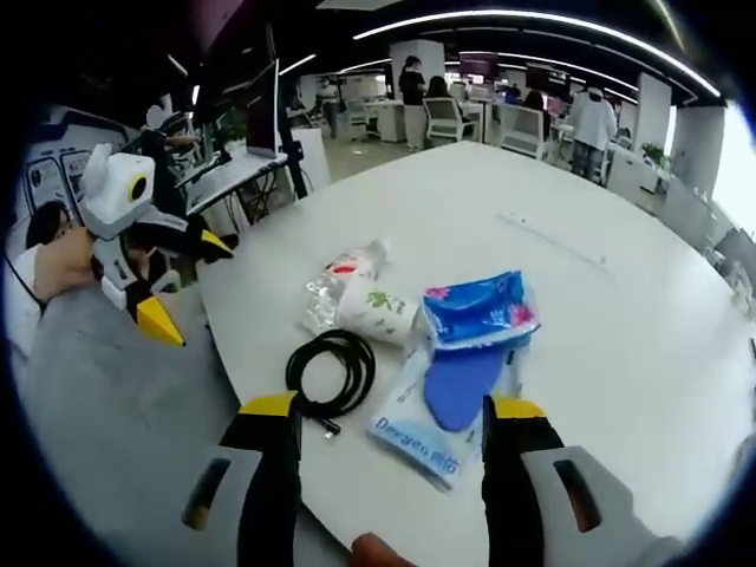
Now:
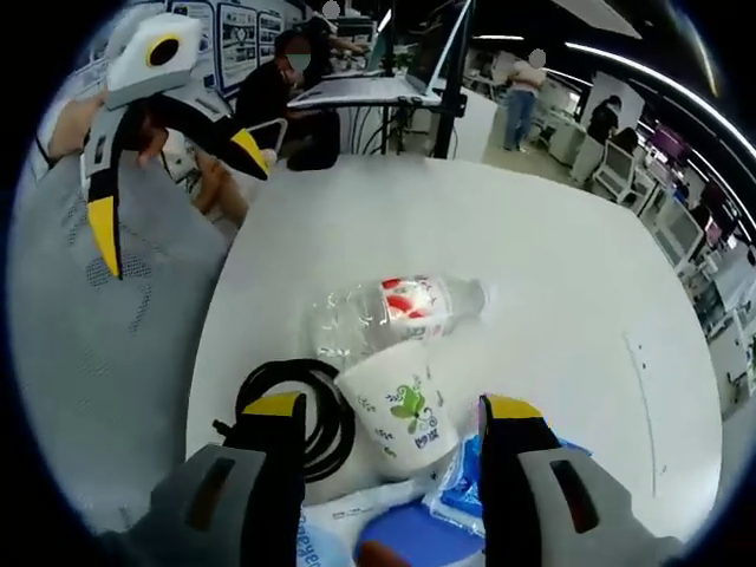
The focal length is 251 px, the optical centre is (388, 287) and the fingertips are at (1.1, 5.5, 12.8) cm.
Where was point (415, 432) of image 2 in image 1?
[392, 308]
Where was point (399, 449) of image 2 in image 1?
[392, 323]
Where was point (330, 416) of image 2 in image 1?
[352, 359]
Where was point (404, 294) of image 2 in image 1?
[340, 264]
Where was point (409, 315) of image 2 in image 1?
[349, 271]
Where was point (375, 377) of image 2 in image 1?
[351, 301]
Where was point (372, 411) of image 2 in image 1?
[364, 316]
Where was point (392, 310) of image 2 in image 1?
[340, 274]
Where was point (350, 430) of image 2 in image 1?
[368, 354]
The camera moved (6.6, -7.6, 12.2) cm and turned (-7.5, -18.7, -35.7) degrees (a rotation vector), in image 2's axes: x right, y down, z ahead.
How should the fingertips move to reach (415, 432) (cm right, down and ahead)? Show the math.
Same point in image 1: (392, 308)
Lens distortion: too large to triangulate
Depth ≈ 13.7 cm
Right of the camera ≈ 1.7 cm
Down from the camera ≈ 9.1 cm
Offset = (right, down, depth) - fingertips = (1.7, 9.1, 13.7) - (1.1, 5.5, 12.8) = (0.6, 3.6, 0.9) cm
If I closed now, would that point be between the fingertips? no
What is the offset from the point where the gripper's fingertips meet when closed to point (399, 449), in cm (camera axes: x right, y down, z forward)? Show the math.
Same point in image 1: (392, 323)
Lens distortion: too large to triangulate
Depth ≈ 13.7 cm
Right of the camera ≈ 0.7 cm
Down from the camera ≈ 10.4 cm
Offset = (right, down, depth) - fingertips = (0.7, 10.4, 13.7) - (1.1, 5.5, 12.8) = (-0.4, 4.9, 0.9) cm
If I closed now, would that point be between the fingertips? no
